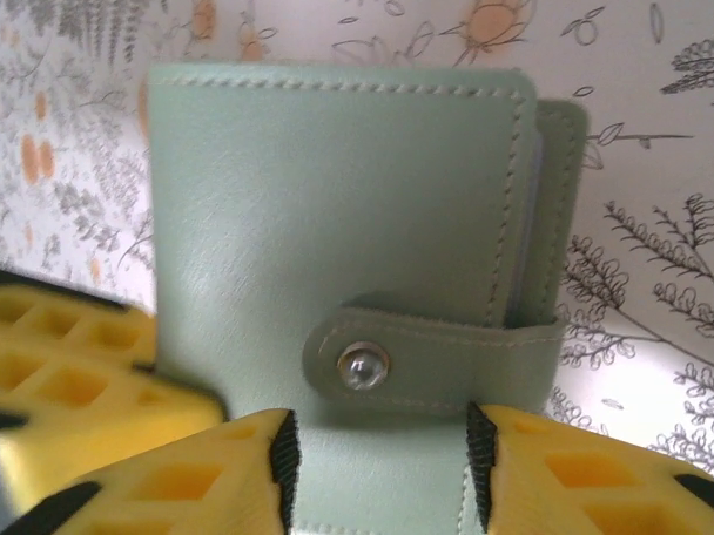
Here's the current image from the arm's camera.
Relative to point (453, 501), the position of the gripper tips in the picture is higher.
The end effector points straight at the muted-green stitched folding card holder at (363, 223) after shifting 0.4cm left and 4.1cm up.
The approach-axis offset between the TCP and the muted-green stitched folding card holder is 1.0cm.
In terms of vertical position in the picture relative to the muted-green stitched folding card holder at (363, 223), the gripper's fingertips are further down.
